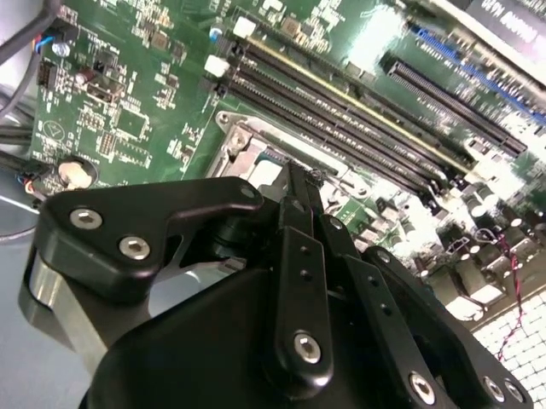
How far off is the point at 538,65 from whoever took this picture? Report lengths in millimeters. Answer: 98
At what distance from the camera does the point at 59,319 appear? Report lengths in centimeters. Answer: 7.2
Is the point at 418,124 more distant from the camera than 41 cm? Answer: no
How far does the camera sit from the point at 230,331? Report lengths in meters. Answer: 0.068
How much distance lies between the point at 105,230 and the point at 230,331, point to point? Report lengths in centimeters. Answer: 3.3
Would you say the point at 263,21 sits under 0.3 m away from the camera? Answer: yes
